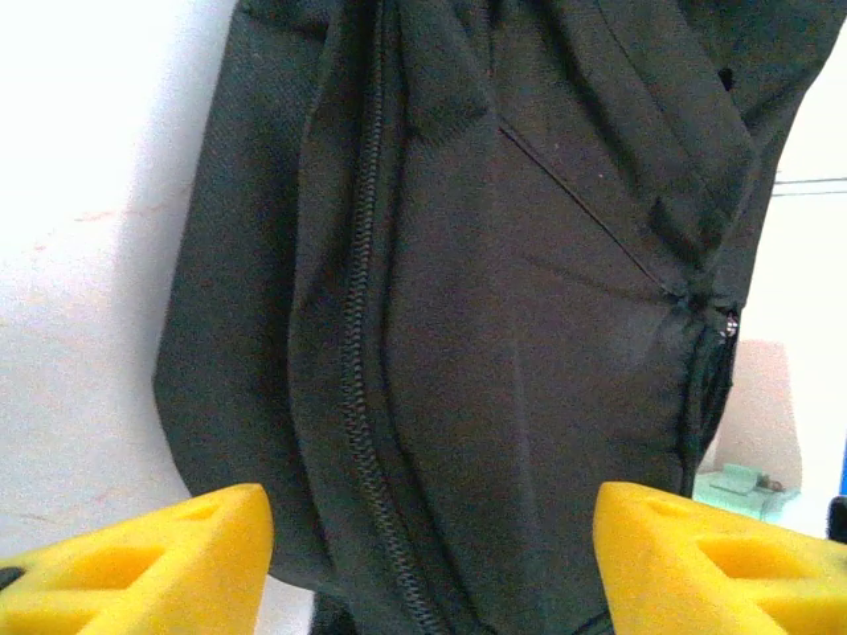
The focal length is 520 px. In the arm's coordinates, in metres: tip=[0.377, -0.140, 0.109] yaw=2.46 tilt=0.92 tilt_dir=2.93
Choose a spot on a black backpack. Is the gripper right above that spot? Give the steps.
Black backpack: pixel (478, 214)
Spot straight below the gripper: (252, 435)
Offset right in the image ~ 0.044 m
Offset up in the image ~ 0.056 m
Image right, in the arm's axes = (cos(yaw), sin(yaw)) = (cos(2.46), sin(2.46)) = (-0.777, 0.630)
Image up, in the arm's axes = (-sin(yaw), cos(yaw)) = (-0.630, -0.777)
Move = offset right * image right + offset up * image up = 0.044 * (-0.777, 0.630) + 0.056 * (-0.630, -0.777) = (-0.069, -0.016) m
Target = tip + move = (0.377, -0.140) + (-0.069, -0.016) = (0.308, -0.156) m
Distance to move = sqrt((-0.069)**2 + (-0.016)**2) = 0.071 m
Lined up (within 0.02 m)? 0.071 >= 0.02, so no
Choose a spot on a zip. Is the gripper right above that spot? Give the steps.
Zip: pixel (392, 535)
Spot straight below the gripper: (252, 435)
Offset right in the image ~ 0.012 m
Offset up in the image ~ -0.018 m
Image right, in the arm's axes = (cos(yaw), sin(yaw)) = (cos(2.46), sin(2.46)) = (-0.777, 0.630)
Image up, in the arm's axes = (-sin(yaw), cos(yaw)) = (-0.630, -0.777)
Move = offset right * image right + offset up * image up = 0.012 * (-0.777, 0.630) + (-0.018) * (-0.630, -0.777) = (0.002, 0.022) m
Target = tip + move = (0.377, -0.140) + (0.002, 0.022) = (0.379, -0.118) m
Distance to move = sqrt(0.002**2 + 0.022**2) = 0.022 m
Lined up (within 0.02 m)? 0.022 >= 0.02, so no
